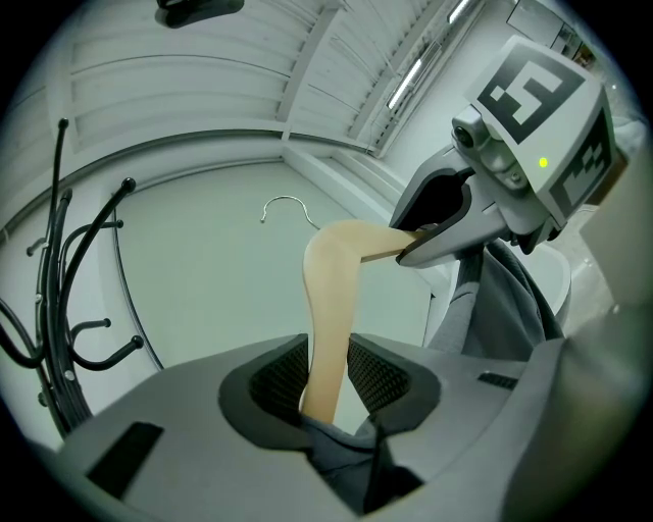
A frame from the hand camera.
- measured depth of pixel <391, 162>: 3.7 m
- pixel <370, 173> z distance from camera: 2.1 m
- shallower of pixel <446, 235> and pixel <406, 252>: Pixel <446, 235>
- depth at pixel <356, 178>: 2.1 m
